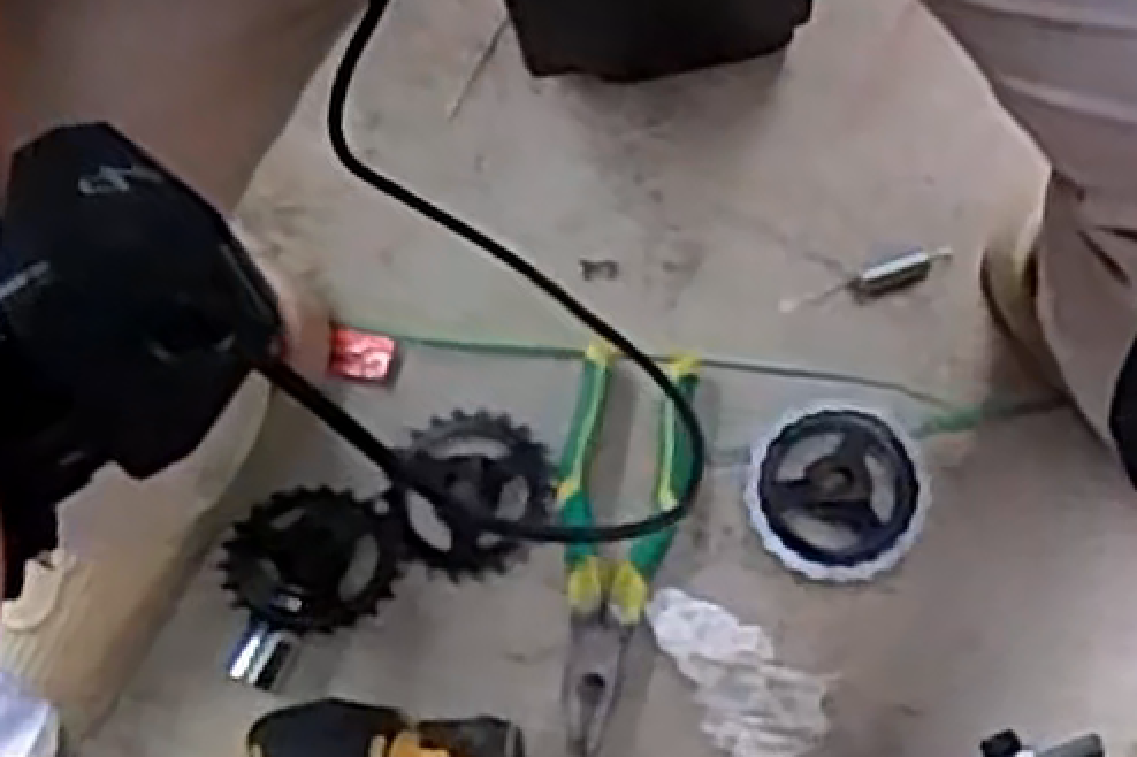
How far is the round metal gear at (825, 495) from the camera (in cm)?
83.9
